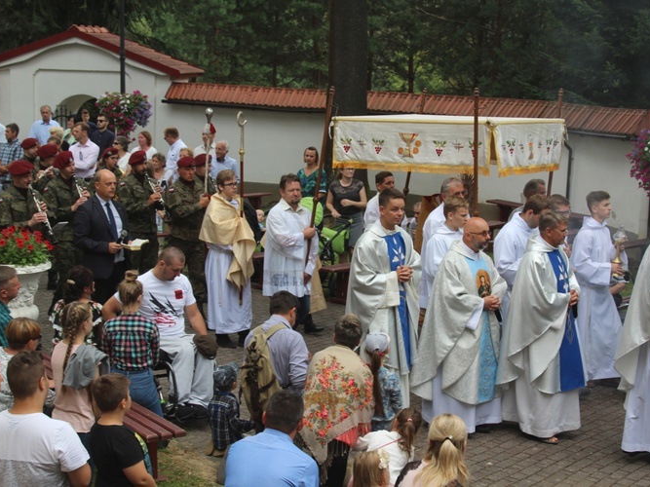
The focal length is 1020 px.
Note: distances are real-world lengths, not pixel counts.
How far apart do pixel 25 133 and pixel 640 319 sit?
17925 millimetres

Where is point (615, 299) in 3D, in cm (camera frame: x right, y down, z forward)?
(299, 58, 1050)

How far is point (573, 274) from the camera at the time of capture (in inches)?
357

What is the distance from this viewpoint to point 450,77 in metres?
25.3

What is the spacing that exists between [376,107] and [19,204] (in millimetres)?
10045

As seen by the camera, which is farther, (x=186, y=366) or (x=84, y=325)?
(x=186, y=366)

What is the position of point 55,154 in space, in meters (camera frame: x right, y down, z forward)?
(-3.46, -1.14, 13.18)

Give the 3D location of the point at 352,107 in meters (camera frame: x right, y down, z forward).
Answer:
(0.45, -2.24, 16.84)

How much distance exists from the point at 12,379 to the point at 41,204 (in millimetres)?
6177

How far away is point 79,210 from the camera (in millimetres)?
10150

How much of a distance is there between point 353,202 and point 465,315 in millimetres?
5259

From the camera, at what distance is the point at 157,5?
95.4 ft

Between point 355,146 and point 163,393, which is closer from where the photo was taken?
point 163,393

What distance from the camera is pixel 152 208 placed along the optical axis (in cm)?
1177

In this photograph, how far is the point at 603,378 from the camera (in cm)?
1002

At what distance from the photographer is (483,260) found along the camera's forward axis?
336 inches

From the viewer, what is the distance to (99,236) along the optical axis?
10.2 m

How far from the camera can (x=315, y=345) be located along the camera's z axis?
10908 millimetres

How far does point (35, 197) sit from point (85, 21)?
18608 mm

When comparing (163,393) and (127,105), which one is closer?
(163,393)

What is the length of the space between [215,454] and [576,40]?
13634mm

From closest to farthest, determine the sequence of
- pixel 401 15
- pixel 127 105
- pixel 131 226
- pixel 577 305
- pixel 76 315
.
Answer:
pixel 76 315 < pixel 577 305 < pixel 131 226 < pixel 127 105 < pixel 401 15

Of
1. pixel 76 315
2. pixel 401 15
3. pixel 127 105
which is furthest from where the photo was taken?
pixel 401 15
